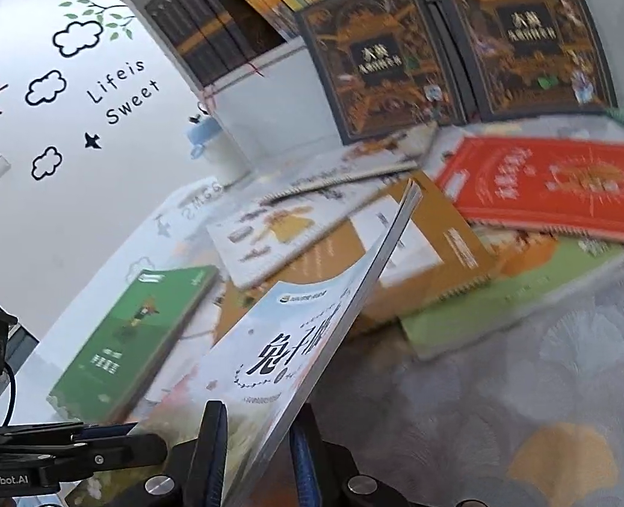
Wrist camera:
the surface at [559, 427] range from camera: 14.0 centimetres
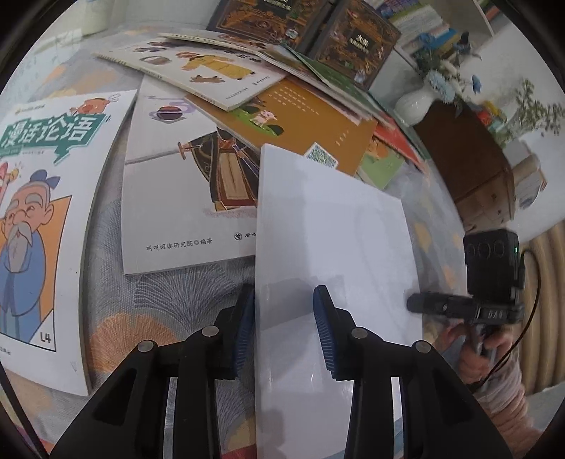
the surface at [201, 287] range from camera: 10.7 centimetres
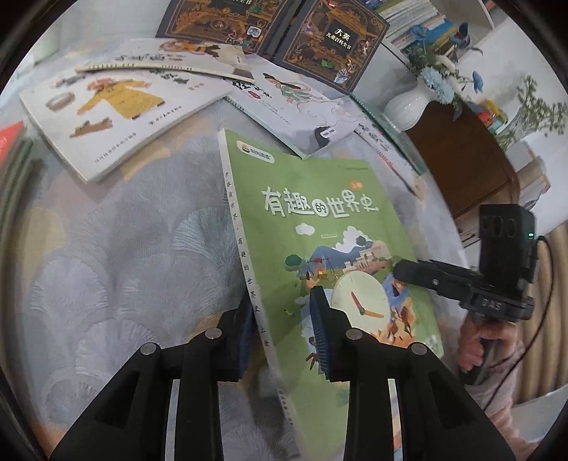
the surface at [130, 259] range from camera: 9.8 centimetres
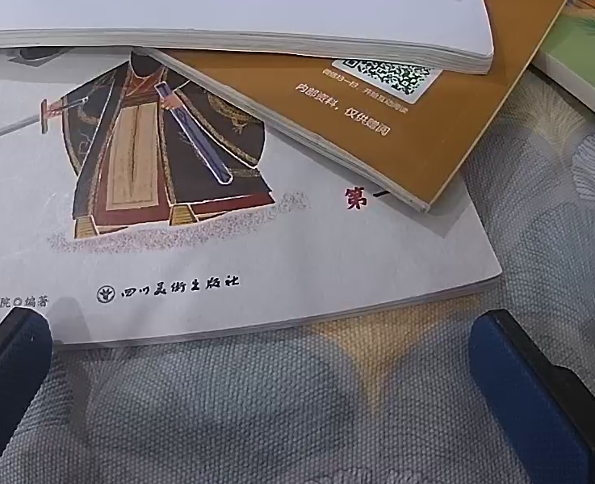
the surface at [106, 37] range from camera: 14.4 centimetres
